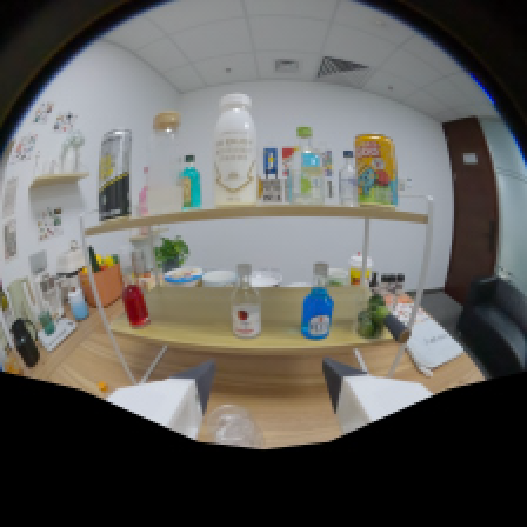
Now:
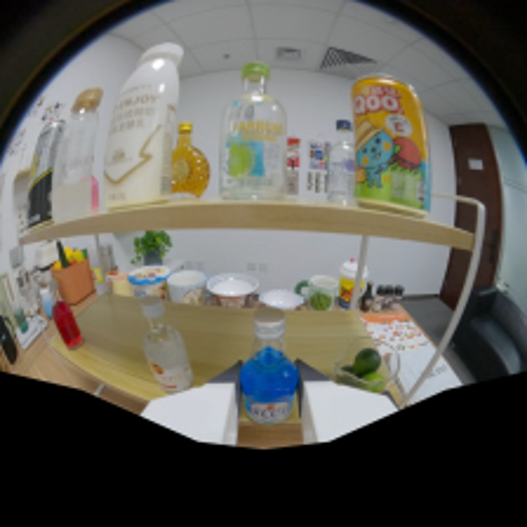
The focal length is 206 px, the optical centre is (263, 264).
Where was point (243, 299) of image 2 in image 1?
[271, 290]
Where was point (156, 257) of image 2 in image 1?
[175, 264]
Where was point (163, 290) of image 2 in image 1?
[199, 287]
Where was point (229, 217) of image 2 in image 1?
[308, 211]
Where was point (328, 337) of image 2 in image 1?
[347, 300]
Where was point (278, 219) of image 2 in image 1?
[328, 212]
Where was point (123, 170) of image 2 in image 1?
[238, 184]
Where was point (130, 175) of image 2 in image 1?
[242, 188]
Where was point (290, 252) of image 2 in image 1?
[299, 256]
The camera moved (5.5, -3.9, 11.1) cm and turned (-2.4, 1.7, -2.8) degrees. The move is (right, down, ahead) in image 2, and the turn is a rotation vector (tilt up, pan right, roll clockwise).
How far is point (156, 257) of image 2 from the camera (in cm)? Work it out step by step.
In image 1: (175, 264)
Lens distortion: too large to triangulate
Depth ~ 132.2 cm
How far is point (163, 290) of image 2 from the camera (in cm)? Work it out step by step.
In image 1: (199, 287)
Lens distortion: too large to triangulate
Depth ~ 56.6 cm
